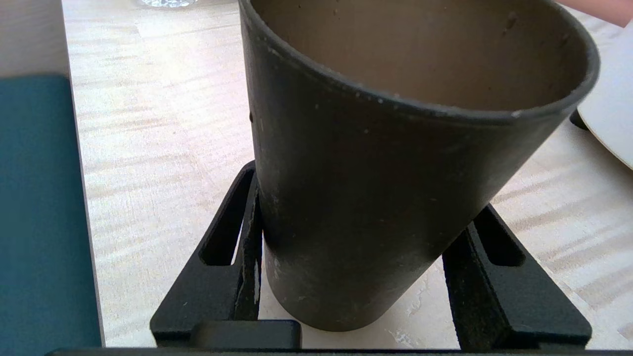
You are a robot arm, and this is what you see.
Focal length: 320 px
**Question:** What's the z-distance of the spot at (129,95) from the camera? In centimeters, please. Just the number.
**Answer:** 20.8

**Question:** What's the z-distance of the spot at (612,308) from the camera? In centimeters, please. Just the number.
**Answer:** 14.2

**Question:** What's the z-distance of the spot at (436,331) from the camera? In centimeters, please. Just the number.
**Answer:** 12.8

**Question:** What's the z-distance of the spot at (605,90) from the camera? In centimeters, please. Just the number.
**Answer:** 22.9

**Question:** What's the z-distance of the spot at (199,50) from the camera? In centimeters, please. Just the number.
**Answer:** 25.3

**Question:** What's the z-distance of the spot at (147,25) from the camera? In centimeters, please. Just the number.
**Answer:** 27.2

